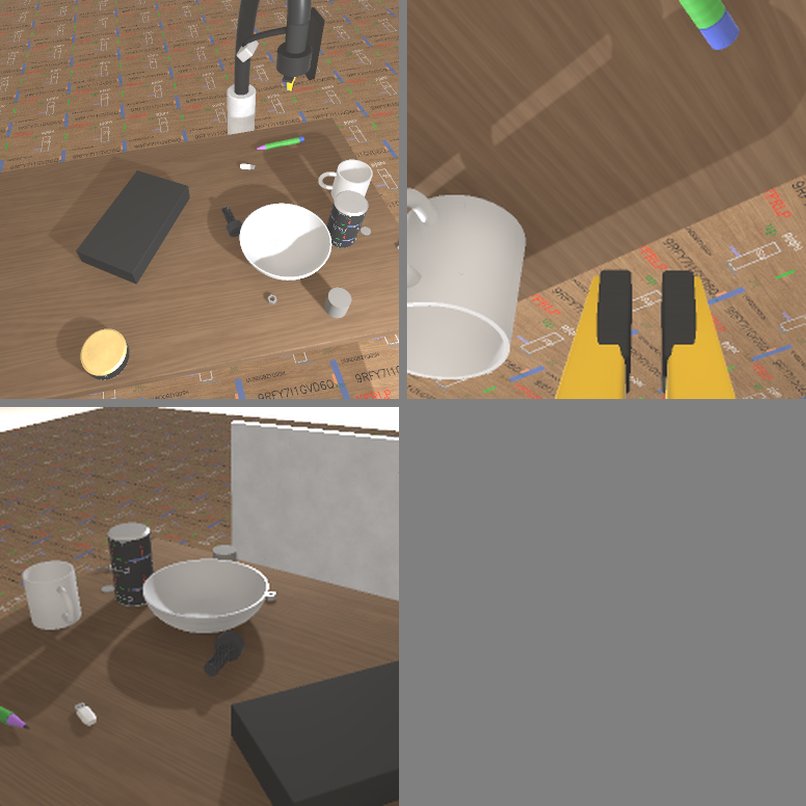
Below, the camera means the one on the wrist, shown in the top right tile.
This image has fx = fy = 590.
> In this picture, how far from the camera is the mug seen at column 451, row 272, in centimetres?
Approximately 32.4 centimetres
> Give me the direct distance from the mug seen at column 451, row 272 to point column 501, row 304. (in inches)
Approximately 1.3 inches
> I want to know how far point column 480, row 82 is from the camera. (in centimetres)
Approximately 31.1 centimetres
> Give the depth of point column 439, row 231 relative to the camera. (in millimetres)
Approximately 344 millimetres
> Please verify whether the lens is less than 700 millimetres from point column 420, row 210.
Yes
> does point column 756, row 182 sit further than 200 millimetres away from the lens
Yes
